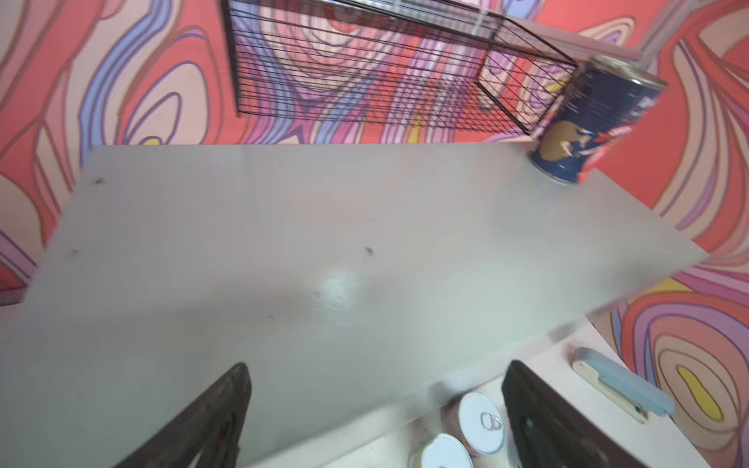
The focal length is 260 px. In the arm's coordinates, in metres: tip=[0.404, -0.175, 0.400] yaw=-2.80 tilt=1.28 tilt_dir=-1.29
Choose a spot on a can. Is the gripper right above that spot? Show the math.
Can: at (612, 91)
Where the gripper would land: (356, 411)
Gap right in the image ~ 0.217 m
Gap up in the image ~ 0.232 m
Image right, in the arm's axes = (cos(yaw), sin(yaw)) = (cos(-2.80), sin(-2.80)) = (-0.942, -0.335)
Image up, in the arm's axes = (-sin(yaw), cos(yaw)) = (0.335, -0.942)
Move = gap right * image right + gap up * image up = 0.217 * (-0.942, -0.335) + 0.232 * (0.335, -0.942) = (-0.127, -0.291) m
Goal = tip + move = (0.404, -0.175) + (-0.127, -0.291) = (0.277, -0.466) m
Distance to move = sqrt((-0.127)**2 + (-0.291)**2) = 0.318 m
Lined up (within 0.02 m)? 0.318 >= 0.02, so no
